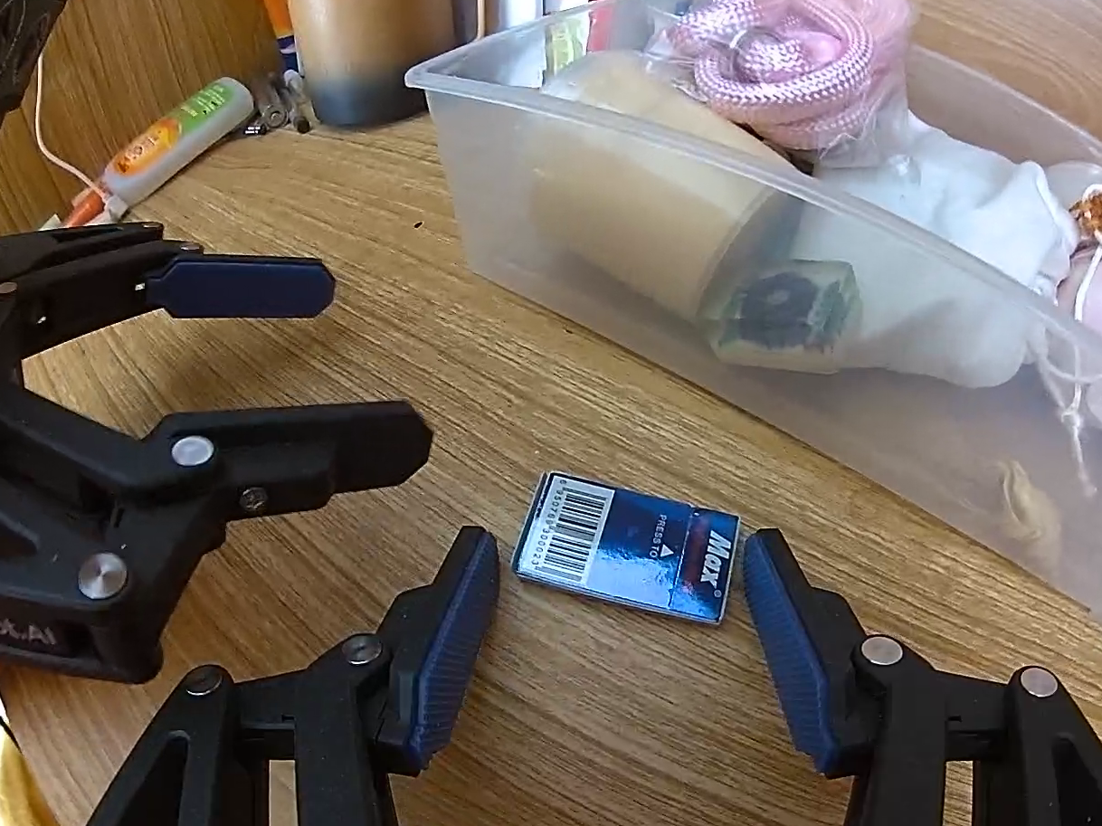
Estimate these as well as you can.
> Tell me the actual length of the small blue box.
4.8 cm
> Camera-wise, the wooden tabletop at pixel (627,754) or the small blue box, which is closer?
the wooden tabletop
